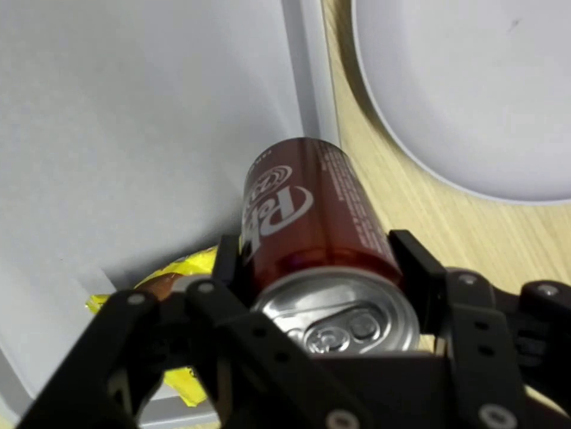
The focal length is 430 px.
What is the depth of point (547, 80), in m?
0.26
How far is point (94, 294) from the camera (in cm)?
32.7
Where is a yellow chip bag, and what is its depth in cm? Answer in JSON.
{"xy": [197, 264], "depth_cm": 29.6}
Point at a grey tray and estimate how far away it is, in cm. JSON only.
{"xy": [67, 126], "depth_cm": 27.2}
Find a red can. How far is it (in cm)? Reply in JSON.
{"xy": [321, 270], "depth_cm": 12.5}
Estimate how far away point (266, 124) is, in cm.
27.2
